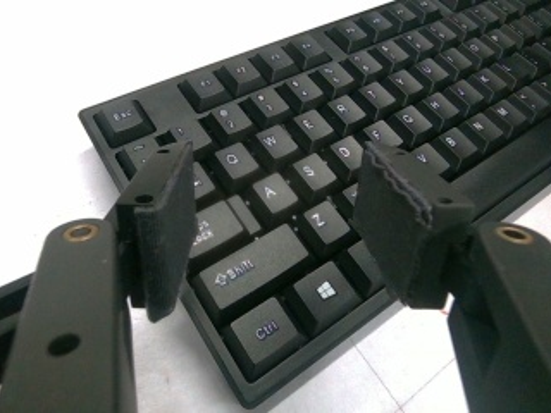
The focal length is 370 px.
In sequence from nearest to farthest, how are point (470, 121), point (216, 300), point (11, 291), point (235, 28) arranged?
point (11, 291) < point (216, 300) < point (470, 121) < point (235, 28)

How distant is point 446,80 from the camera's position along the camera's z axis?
0.19 m

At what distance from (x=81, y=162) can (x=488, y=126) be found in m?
0.18

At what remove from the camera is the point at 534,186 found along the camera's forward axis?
16.8cm

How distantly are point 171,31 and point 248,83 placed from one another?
71 millimetres

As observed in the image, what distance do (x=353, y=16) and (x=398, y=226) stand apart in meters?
0.16

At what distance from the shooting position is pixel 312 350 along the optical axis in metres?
0.12

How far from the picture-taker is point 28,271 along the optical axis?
0.12m

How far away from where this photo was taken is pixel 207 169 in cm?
14.5

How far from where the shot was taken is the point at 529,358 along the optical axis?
0.06 m

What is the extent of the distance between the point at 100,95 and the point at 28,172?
49 millimetres

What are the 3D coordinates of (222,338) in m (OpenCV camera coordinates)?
(-0.016, 0.041, 0.115)

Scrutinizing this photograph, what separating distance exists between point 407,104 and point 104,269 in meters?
0.16

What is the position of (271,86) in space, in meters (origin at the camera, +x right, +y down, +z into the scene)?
(-0.002, -0.054, 0.170)

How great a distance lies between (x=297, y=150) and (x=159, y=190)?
79mm

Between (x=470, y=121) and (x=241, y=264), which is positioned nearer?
(x=241, y=264)

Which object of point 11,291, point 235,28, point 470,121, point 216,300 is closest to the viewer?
point 11,291

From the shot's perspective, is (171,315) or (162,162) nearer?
(162,162)

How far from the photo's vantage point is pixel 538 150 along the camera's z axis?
0.571 ft

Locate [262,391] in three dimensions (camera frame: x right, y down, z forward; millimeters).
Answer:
(-4, 54, 107)

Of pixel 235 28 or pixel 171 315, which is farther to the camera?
pixel 235 28

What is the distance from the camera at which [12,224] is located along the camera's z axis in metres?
0.13

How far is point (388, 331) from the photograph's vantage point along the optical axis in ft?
0.45
